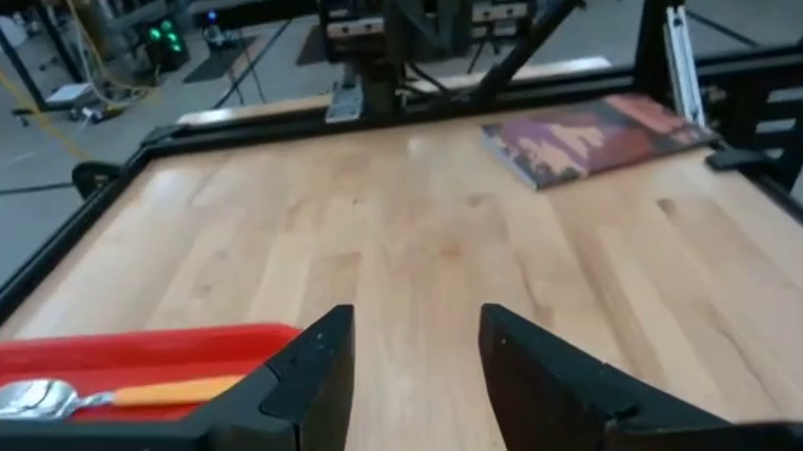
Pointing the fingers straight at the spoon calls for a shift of 26.5 cm to the left and 16.7 cm down.
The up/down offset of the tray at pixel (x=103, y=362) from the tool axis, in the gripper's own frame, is 16.2 cm down.
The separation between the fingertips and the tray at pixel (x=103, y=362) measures 36.8 cm.
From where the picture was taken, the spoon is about 34.7 cm away.
